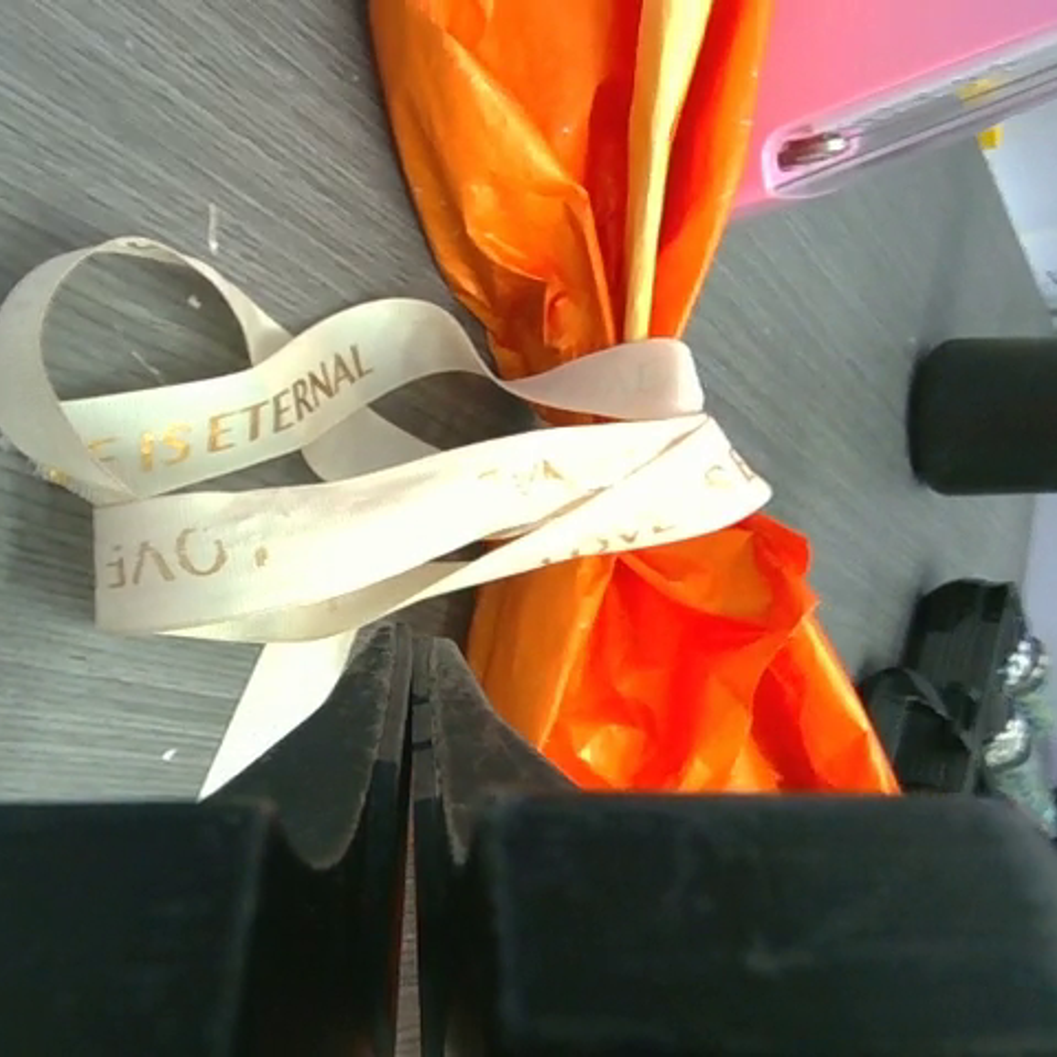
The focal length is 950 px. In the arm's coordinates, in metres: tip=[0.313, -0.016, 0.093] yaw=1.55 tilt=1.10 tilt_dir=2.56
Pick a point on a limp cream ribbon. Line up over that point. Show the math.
Limp cream ribbon: pixel (269, 567)
Spot straight below the gripper: (239, 625)
Offset right in the picture ≈ 0.005 m
Offset up in the picture ≈ 0.011 m
Picture right, in the arm's axes = (cos(yaw), sin(yaw)) = (cos(1.55), sin(1.55)) = (0.021, 1.000)
Picture up, in the arm's axes = (-sin(yaw), cos(yaw)) = (-1.000, 0.021)
Move = offset right × picture right + offset up × picture up = 0.005 × (0.021, 1.000) + 0.011 × (-1.000, 0.021) = (-0.011, 0.005) m
Goal = tip + move = (0.313, -0.016) + (-0.011, 0.005) = (0.302, -0.011) m
Distance to move = √((-0.011)² + 0.005²) = 0.012 m
Lined up already (within 0.02 m)? 0.012 < 0.02, so yes
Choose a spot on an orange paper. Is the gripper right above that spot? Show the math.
Orange paper: pixel (652, 659)
Spot straight below the gripper: (239, 625)
Offset right in the picture ≈ 0.137 m
Offset up in the picture ≈ -0.021 m
Picture right, in the arm's axes = (cos(yaw), sin(yaw)) = (cos(1.55), sin(1.55)) = (0.021, 1.000)
Picture up, in the arm's axes = (-sin(yaw), cos(yaw)) = (-1.000, 0.021)
Move = offset right × picture right + offset up × picture up = 0.137 × (0.021, 1.000) + (-0.021) × (-1.000, 0.021) = (0.024, 0.137) m
Goal = tip + move = (0.313, -0.016) + (0.024, 0.137) = (0.337, 0.121) m
Distance to move = √(0.024² + 0.137²) = 0.139 m
Lined up (within 0.02 m)? 0.139 ≥ 0.02, so no
